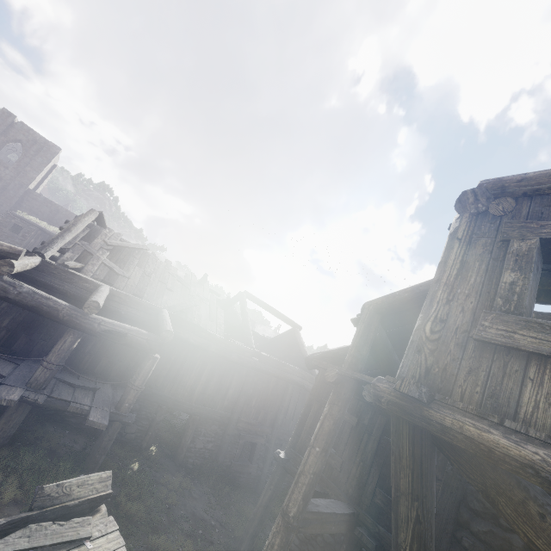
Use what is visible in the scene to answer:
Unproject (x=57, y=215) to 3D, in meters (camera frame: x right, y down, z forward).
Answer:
(-26.86, -7.36, 33.91)

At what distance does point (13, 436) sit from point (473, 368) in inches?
423

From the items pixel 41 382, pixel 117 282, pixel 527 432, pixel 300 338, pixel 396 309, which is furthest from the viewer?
pixel 300 338

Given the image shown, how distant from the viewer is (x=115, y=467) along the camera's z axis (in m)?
8.45

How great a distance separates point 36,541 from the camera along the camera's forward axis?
13.8 ft

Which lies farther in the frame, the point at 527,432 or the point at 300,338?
the point at 300,338

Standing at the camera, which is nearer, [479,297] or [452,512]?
[479,297]

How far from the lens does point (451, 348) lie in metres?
2.87

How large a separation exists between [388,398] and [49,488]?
18.9 ft

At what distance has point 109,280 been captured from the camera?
11055 mm

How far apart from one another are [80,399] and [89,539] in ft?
12.9

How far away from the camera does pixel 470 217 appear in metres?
3.50

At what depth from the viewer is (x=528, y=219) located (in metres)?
3.07

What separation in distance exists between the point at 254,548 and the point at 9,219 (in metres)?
32.2

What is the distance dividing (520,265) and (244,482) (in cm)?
1387

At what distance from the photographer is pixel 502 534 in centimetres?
338

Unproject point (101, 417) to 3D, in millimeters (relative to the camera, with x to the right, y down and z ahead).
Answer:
(-4694, 3836, 7418)

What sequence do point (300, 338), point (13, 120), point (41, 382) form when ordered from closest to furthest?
point (41, 382), point (300, 338), point (13, 120)

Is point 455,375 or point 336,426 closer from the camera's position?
point 455,375

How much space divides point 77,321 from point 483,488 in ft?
29.9

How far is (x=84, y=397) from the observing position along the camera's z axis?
803 cm

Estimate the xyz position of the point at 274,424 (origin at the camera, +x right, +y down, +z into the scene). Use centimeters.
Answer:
(-6, 721, 1330)

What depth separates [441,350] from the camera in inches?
115
